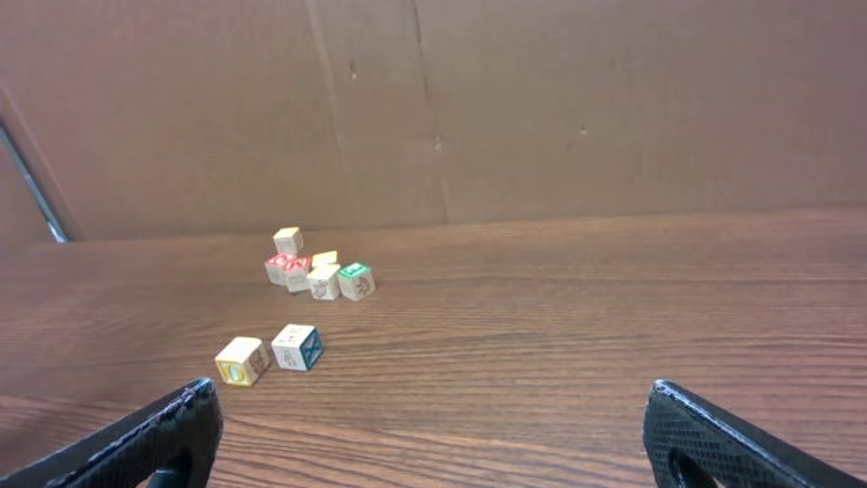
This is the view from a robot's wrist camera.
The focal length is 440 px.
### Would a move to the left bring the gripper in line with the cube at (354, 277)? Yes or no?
yes

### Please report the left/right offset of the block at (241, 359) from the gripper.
left by 167 mm

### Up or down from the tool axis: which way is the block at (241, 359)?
down

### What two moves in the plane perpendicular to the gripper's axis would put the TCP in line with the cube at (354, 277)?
left by 86 mm, down by 167 mm

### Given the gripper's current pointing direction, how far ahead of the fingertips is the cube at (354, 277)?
356 mm

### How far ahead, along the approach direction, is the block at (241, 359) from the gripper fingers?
235 mm

